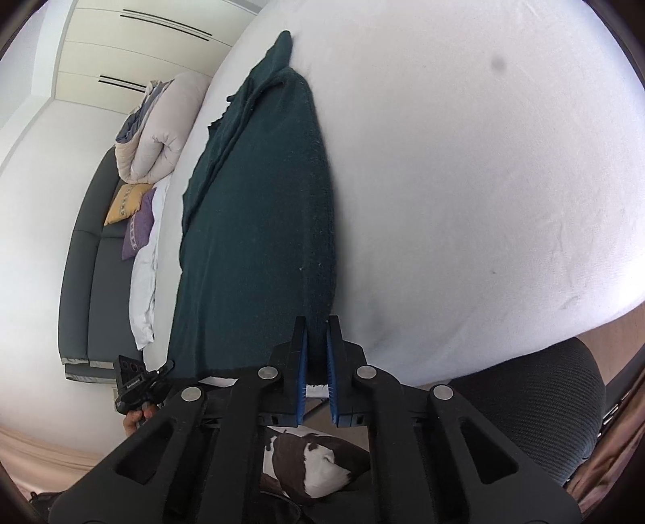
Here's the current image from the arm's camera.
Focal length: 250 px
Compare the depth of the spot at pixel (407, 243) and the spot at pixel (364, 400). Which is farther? It's the spot at pixel (407, 243).
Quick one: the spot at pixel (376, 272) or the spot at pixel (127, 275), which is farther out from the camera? The spot at pixel (127, 275) sits farther back.
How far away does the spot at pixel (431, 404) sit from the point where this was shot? About 64 mm.
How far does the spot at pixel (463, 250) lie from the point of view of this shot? 111 mm, roughly.
